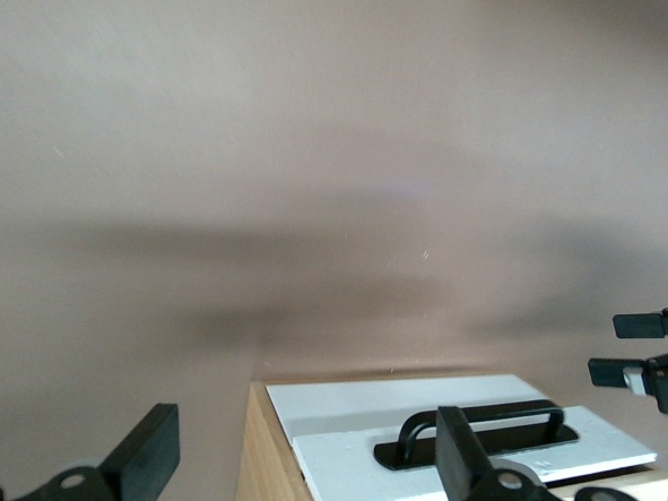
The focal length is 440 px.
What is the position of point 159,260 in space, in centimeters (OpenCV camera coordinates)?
(-15.5, 0.9, 39.1)

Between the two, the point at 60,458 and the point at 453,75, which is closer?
the point at 60,458

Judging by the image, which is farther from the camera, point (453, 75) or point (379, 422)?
point (453, 75)

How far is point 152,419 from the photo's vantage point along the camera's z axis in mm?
137

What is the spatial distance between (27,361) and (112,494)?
339mm

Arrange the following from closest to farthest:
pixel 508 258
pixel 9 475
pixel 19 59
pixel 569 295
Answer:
1. pixel 19 59
2. pixel 9 475
3. pixel 508 258
4. pixel 569 295

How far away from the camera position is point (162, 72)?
0.359 metres

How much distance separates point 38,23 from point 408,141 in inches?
12.96

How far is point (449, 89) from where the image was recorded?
1.507 ft

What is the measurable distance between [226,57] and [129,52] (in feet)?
0.251

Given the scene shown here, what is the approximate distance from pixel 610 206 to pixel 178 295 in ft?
1.837

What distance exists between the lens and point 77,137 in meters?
0.347

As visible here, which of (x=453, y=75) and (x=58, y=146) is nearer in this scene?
(x=58, y=146)

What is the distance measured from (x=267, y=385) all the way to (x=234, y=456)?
0.090 metres

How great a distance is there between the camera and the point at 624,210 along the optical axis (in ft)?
1.962

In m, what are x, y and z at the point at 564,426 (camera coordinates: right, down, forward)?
(0.214, 0.164, 0.403)

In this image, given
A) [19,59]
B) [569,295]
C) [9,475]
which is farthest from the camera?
[569,295]

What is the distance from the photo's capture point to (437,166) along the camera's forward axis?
0.475 m

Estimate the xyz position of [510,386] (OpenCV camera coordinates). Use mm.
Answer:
(215, 166, 531)

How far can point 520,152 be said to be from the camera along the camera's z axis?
0.511 meters

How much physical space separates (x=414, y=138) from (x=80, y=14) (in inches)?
12.21

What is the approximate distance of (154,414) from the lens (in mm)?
141

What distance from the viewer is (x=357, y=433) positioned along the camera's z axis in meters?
0.355
